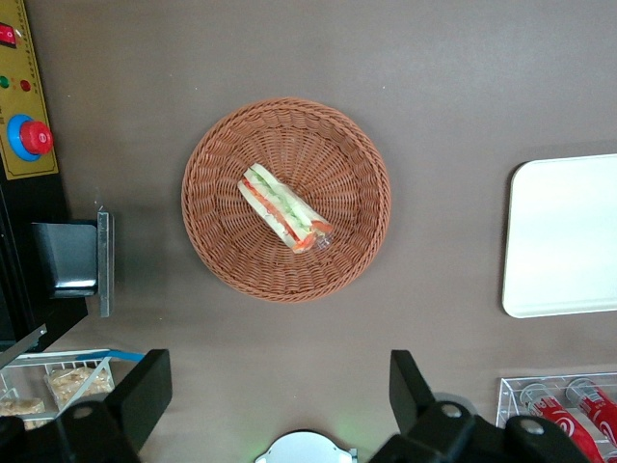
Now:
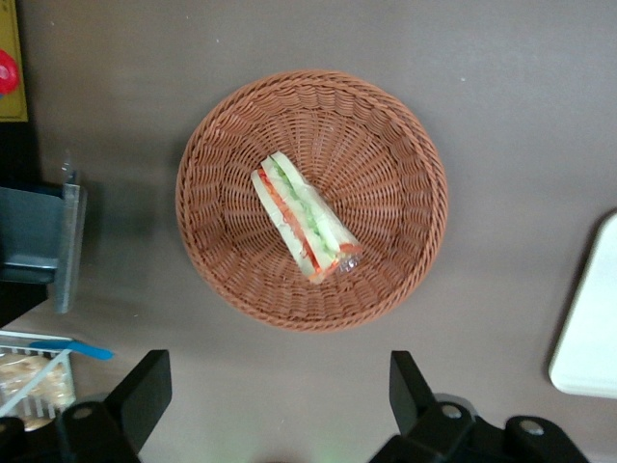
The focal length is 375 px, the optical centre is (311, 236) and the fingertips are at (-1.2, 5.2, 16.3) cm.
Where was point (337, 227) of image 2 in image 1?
[308, 210]
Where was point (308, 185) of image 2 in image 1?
[281, 184]
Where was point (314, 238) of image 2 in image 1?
[291, 220]
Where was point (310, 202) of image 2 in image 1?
[285, 194]
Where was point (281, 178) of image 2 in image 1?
[261, 182]
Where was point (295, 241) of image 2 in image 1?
[278, 224]
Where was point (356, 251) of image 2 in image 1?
[328, 230]
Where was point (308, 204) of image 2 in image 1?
[283, 197]
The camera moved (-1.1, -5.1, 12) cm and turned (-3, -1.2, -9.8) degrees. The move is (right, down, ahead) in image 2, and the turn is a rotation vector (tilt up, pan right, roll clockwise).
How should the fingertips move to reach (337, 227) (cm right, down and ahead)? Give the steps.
Match in image 1: (308, 210)
Lens distortion: small
Without the rotation = (308, 210) rotated by (3, 1.2, 9.8) degrees = (322, 191)
Disparity in y = 191 − 227 = -36 px
Pixels from centre = 191 − 236 = -45 px
Depth = (focal length × move down − pixels from centre × move ahead) ÷ disparity = (375 × (-5.1) − (-45) × 12) ÷ (-36) = (-1912.5 − (-540)) ÷ (-36) = -1372.5 ÷ (-36) = 38.1 cm
Right of the camera = (x − centre x) × depth ÷ focal length = (337 − 311) × 38.1 ÷ 375 = 2.6 cm
Down from the camera = (y − centre y) × depth ÷ focal length = (227 − 236) × 38.1 ÷ 375 = -0.9 cm
Offset = (right, down, depth) − fingertips = (2.6, -0.9, 38.1) − (-1.2, 5.2, 16.3) = (3.8, -6.1, 21.8) cm
Would closing now pinch that exact spot? no
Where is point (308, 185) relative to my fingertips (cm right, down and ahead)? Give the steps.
Match in image 1: (281, 184)
Lens distortion: small
Without the rotation = (281, 184) rotated by (3, 1.2, 9.8) degrees = (300, 160)
Disparity in y = 160 − 185 = -25 px
Pixels from centre = 160 − 236 = -76 px
Depth = (focal length × move down − pixels from centre × move ahead) ÷ disparity = (375 × (-5.1) − (-76) × 12) ÷ (-25) = (-1912.5 − (-912)) ÷ (-25) = -1000.5 ÷ (-25) = 40.0 cm
Right of the camera = (x − centre x) × depth ÷ focal length = (308 − 311) × 40.0 ÷ 375 = -0.3 cm
Down from the camera = (y − centre y) × depth ÷ focal length = (185 − 236) × 40.0 ÷ 375 = -5.4 cm
Offset = (right, down, depth) − fingertips = (-0.3, -5.4, 40.0) − (-1.2, 5.2, 16.3) = (0.9, -10.6, 23.7) cm
Would closing now pinch that exact spot? no
